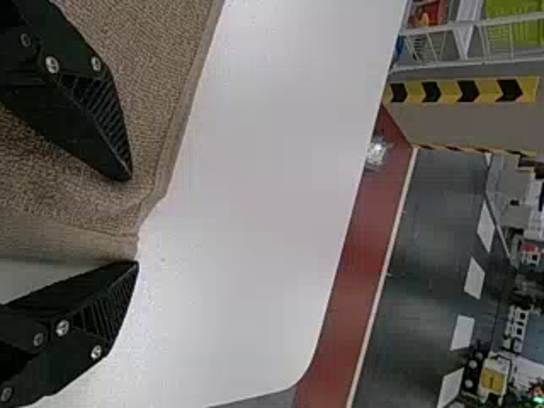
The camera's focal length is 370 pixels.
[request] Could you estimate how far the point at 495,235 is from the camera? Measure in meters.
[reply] 7.409
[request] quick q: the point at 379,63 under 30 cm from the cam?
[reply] no
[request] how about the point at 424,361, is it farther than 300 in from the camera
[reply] no
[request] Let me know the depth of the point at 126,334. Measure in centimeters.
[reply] 19.7
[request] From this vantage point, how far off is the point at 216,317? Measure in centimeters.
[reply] 25.2
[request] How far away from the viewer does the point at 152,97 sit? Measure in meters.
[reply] 0.185
